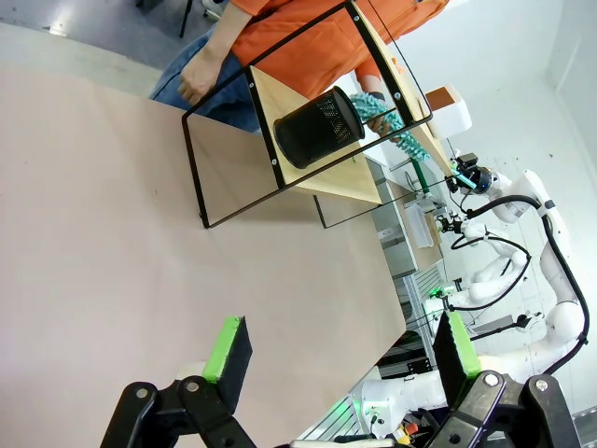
Which of the surface at [527, 81] and the surface at [47, 189] is the camera farther from?

Looks like the surface at [527, 81].

Depth of the surface at [552, 153] from the viewer, in centimetres?

Somewhere near 250 centimetres.

Could you estimate how far the surface at [127, 197] is from the camera, in centimetres?

43 centimetres from the camera.

Tell me the distance between the surface at [127, 197] and the surface at [402, 249]. Measure in centimetres.

It's about 164 centimetres.

Range to the surface at [548, 130], in centimetres?

Estimated at 253 centimetres.

Does the surface at [402, 249] appear deeper in the image than the surface at [235, 157]? Return a boolean.

true

